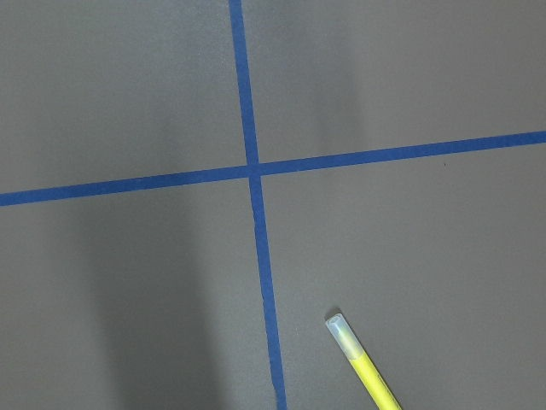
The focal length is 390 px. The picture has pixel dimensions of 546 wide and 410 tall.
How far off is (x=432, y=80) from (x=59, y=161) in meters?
0.311

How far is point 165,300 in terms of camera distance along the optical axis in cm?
32.5

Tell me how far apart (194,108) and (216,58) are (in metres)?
0.043

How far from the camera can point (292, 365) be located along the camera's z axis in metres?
0.331

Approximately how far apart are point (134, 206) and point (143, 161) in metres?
0.037

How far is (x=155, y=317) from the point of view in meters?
0.326

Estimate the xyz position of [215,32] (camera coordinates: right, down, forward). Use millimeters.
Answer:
(-47, -138, 317)

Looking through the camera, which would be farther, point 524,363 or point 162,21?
point 524,363

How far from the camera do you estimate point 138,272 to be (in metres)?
0.324

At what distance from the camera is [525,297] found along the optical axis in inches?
13.17

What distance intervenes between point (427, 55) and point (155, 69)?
22.2 cm

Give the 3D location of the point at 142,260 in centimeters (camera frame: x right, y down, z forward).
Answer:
(-10.7, 4.6, 32.3)

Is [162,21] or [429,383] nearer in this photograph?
[162,21]

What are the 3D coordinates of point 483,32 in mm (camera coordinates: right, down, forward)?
(173, -141, 323)

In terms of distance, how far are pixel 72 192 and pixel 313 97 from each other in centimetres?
21.0

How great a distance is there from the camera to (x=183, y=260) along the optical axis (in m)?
0.325

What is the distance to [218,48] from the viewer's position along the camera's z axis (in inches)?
12.50

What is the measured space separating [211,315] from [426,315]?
182 millimetres

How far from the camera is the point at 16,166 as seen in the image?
0.317 meters

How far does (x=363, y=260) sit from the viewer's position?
32.9 centimetres
